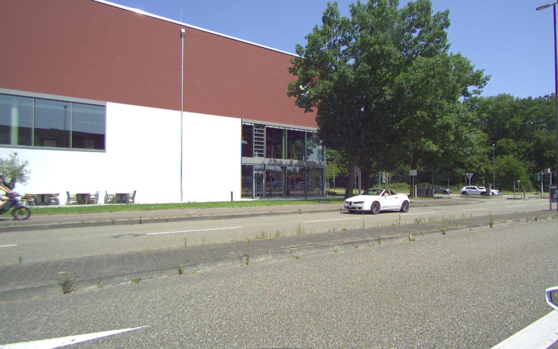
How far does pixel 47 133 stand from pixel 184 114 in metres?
18.0

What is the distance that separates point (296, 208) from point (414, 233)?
9.10 m

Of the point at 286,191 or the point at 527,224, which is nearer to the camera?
the point at 527,224

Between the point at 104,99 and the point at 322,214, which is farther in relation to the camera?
the point at 104,99

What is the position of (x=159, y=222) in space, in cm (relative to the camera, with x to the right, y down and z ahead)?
(-473, 172, 1118)

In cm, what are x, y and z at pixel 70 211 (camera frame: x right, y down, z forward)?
(-959, 153, 1302)

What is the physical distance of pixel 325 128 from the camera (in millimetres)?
24124

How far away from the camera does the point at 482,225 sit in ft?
29.3

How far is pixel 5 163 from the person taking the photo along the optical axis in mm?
15249

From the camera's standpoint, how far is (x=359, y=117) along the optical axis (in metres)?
22.4

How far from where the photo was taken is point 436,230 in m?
7.76

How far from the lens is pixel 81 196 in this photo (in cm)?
1989

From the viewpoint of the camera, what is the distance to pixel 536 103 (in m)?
71.1

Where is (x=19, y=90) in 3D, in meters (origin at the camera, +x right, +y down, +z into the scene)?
(-16.97, -5.39, 18.58)

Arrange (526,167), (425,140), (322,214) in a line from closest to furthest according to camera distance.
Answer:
(322,214) → (425,140) → (526,167)

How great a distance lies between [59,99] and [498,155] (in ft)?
289

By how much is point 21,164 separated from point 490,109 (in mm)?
96476

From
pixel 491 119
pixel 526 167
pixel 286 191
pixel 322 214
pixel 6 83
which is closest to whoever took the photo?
pixel 322 214

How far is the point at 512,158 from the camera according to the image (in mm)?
63347

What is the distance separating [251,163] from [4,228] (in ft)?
62.1

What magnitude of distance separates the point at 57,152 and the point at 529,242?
24949 mm

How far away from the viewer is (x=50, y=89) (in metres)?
19.4

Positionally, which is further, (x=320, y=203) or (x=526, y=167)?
(x=526, y=167)
